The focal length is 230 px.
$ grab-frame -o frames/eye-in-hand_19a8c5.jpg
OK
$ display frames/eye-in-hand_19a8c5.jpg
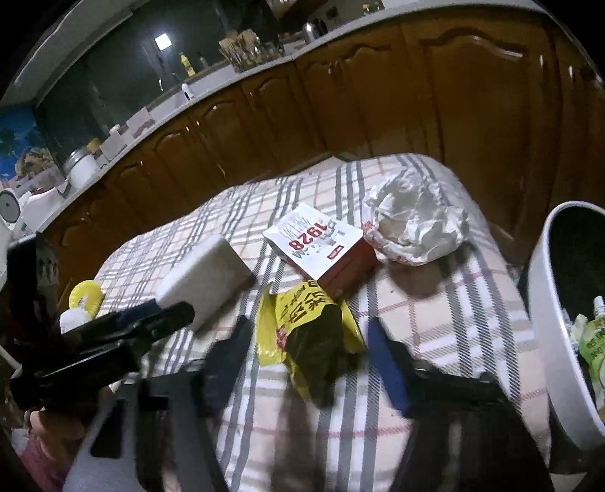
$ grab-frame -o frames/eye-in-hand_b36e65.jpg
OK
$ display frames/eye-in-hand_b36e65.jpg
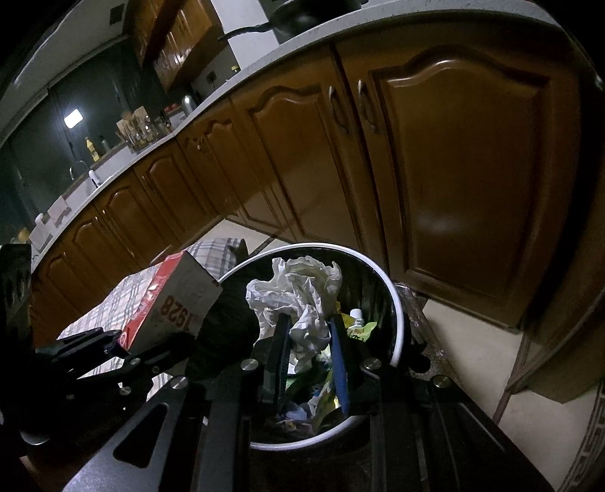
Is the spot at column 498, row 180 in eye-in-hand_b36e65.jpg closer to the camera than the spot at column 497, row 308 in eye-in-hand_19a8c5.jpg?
No
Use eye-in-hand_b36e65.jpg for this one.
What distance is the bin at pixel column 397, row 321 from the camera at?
~15.6 centimetres
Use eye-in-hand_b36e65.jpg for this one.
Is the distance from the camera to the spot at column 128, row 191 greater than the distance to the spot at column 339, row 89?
Yes
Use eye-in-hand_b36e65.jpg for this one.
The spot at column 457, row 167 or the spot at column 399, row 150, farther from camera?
The spot at column 399, row 150
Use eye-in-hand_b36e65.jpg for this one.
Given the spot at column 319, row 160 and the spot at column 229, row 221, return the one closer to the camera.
The spot at column 319, row 160
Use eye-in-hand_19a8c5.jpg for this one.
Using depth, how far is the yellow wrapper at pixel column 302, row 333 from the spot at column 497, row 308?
~10.7 centimetres
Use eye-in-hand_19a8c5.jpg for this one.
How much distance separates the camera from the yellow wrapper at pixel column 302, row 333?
~10.3 centimetres
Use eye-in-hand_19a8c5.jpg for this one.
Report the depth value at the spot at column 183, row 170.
~110.1 centimetres
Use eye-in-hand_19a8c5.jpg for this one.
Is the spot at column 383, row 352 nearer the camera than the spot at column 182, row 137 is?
Yes
